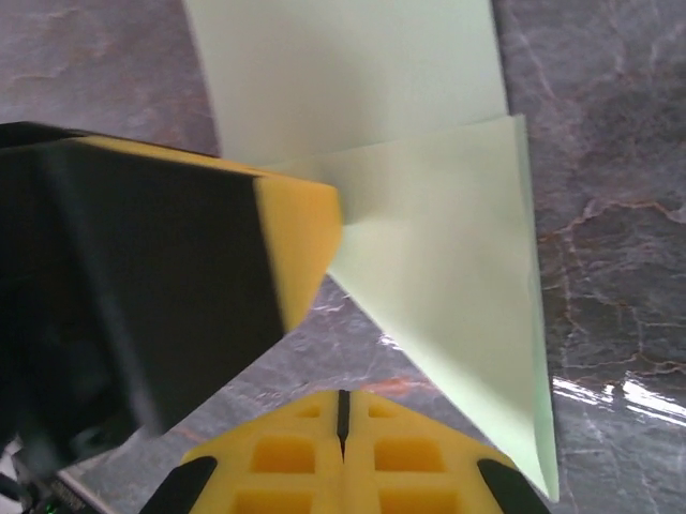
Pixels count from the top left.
Input: How far away from the viewer does point [17, 485] sit (mm)? Roughly is fine.
Output: 369
Input: Give me the depth of point [520, 245]. [mm] Roughly is fine.
Output: 98
Input: Distance to point [297, 387] exceeds distance to point [233, 177] by how much (mm)? Roughly is fine.
Output: 76
Input: Under 70 millimeters from the camera, point [471, 223]?
Output: Nope
Input: Check whether the distance from the camera to point [486, 160] exceeds 60 millimeters.
Output: Yep
Input: the depth at point [64, 375] (mm)? Roughly is fine.
Output: 78
